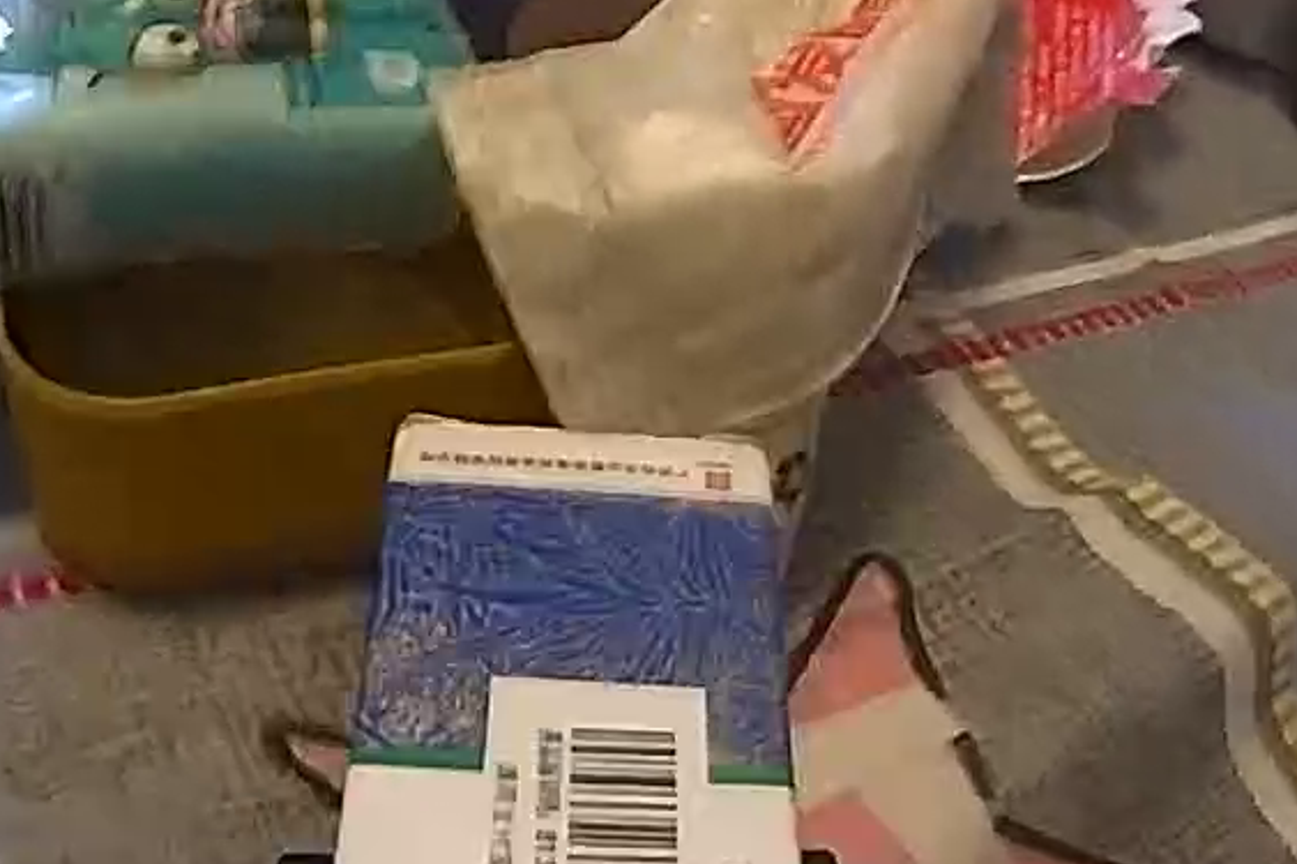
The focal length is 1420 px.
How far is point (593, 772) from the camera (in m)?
0.106
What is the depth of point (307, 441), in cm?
14.1
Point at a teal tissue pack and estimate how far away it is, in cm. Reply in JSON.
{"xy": [130, 77], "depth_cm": 13.5}
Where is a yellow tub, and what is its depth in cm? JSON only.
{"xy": [196, 450], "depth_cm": 13.7}
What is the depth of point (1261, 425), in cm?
20.1
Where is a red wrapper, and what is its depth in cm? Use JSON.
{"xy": [1070, 58], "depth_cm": 24.1}
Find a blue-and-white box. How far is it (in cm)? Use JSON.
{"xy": [572, 835], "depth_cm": 10.2}
